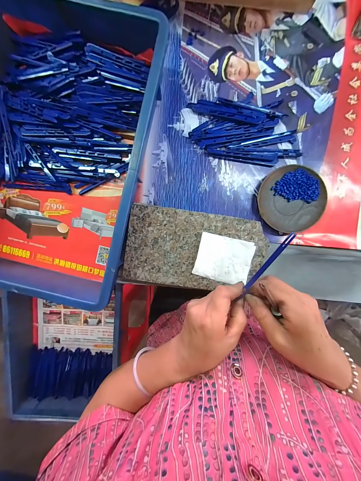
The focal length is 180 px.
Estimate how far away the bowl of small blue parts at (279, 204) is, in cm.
31.2
